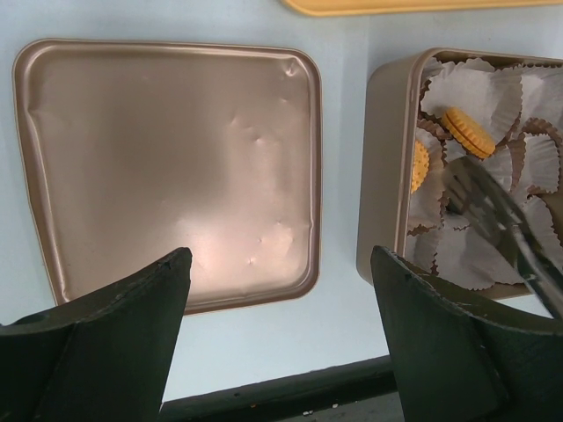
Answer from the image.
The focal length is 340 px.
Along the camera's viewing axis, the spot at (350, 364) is 12.7 in out.
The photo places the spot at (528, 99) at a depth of 11.8 in.
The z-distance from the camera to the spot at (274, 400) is 12.3 in.
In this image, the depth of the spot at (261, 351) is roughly 11.3 in.
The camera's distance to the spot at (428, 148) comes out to 10.8 in.
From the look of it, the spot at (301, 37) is 9.5 in from the camera.
